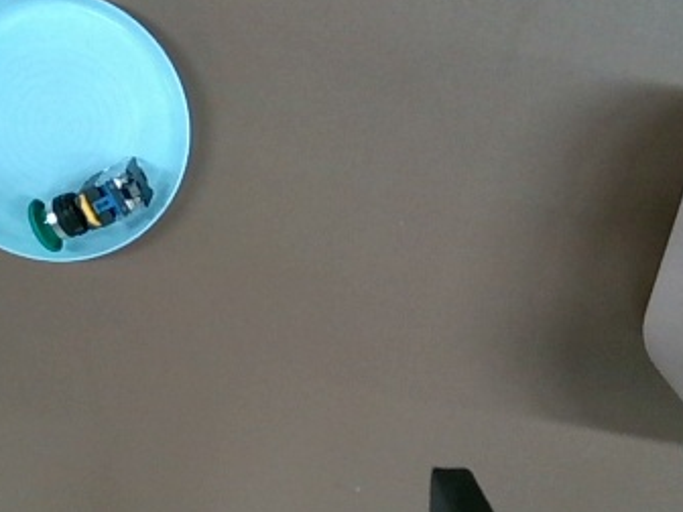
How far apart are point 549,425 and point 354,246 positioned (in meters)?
0.205

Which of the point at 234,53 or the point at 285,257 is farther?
the point at 285,257

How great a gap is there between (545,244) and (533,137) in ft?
0.256

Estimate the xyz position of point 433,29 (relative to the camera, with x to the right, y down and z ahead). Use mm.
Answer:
(60, -149, 515)

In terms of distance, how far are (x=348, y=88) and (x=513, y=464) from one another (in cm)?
31.3

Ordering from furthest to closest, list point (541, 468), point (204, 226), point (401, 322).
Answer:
point (541, 468) > point (401, 322) > point (204, 226)

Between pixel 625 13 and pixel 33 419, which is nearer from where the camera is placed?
pixel 625 13

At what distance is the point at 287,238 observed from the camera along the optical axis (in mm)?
554

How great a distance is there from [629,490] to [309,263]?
30.6 centimetres

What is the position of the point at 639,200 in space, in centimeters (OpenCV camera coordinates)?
(20.3, -4.0, 56.6)

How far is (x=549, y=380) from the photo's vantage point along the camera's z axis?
0.607 metres

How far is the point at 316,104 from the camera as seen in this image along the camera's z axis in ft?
1.723

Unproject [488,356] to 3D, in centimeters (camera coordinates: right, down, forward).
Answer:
(10.5, 7.2, 59.6)

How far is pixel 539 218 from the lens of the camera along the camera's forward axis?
56.5 centimetres

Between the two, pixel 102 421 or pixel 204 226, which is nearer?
pixel 204 226

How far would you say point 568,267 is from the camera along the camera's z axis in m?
0.578

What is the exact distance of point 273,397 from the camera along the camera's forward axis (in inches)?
23.38

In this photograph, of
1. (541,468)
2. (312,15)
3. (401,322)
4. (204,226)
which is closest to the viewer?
(312,15)

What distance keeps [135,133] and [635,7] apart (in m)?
0.339

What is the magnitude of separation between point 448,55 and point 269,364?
0.253 metres

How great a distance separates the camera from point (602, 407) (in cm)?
61.7

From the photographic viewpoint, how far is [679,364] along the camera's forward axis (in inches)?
20.24

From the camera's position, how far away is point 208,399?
0.590 metres
